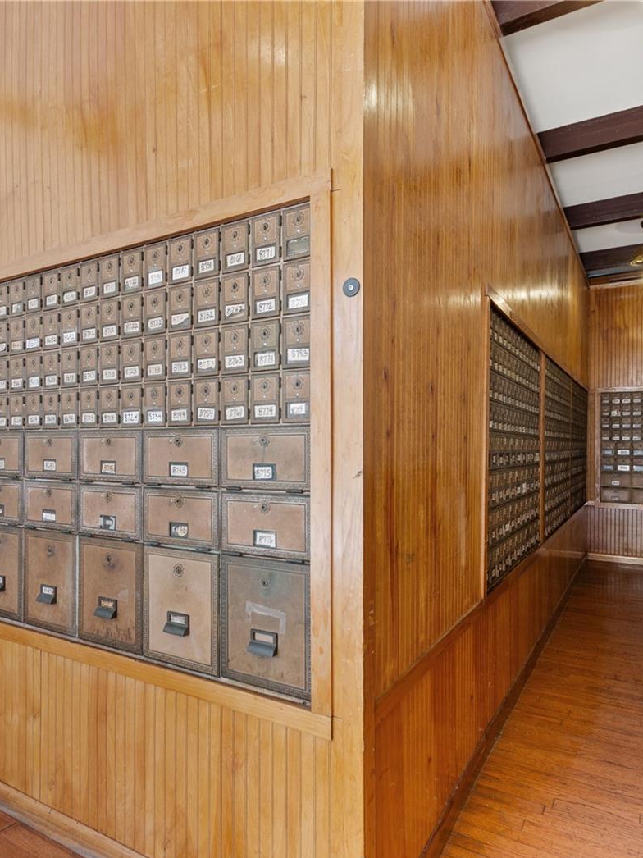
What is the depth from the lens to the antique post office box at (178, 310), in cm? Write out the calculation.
Edge pixels: (179, 286), (179, 329)
Real size across the view ≈ 11.2 cm
Size in pixels = 329 - 286 = 43 px
Focal length ≈ 550 px
Depth = focal length × real size / size in pixels = 550 × 11.2 / 43 = 143.3 cm
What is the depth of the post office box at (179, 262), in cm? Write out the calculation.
Edge pixels: (180, 237), (180, 282)
Real size across the view ≈ 11.8 cm
Size in pixels = 282 - 237 = 45 px
Depth = focal length × real size / size in pixels = 550 × 11.8 / 45 = 144.2 cm
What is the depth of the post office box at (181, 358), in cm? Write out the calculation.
Edge pixels: (180, 334), (181, 376)
Real size across the view ≈ 11.1 cm
Size in pixels = √((181 - 180)² + (376 - 334)²) = 42 px
Depth = focal length × real size / size in pixels = 550 × 11.1 / 42 = 145.4 cm
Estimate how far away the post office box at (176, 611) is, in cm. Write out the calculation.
Edge pixels: (182, 552), (182, 666)
Real size across the view ≈ 29.9 cm
Size in pixels = 666 - 552 = 114 px
Depth = focal length × real size / size in pixels = 550 × 29.9 / 114 = 144.3 cm
